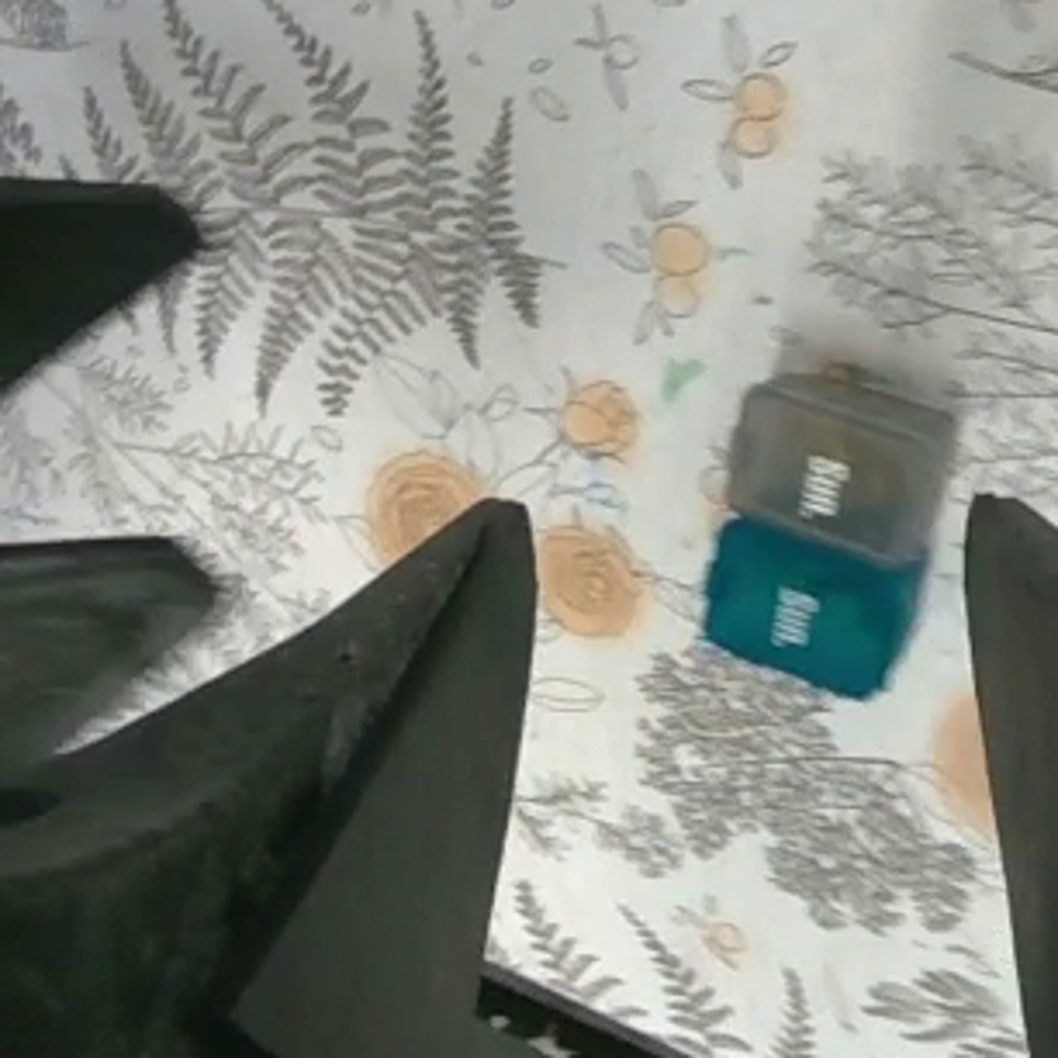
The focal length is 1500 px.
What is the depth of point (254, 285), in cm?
36.0
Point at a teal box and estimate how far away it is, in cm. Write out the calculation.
Position in the image: (834, 451)
Opposite edges: (793, 673), (857, 386)
Span in the image = √((857 − 793)² + (673 − 386)²) = 294 px
Actual span ≈ 5.8 cm
Distance from the camera = focal length × actual span ÷ span in the image = 1500 × 5.8 ÷ 294 = 29.6 cm
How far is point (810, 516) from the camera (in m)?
0.285
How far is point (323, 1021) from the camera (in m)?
0.078
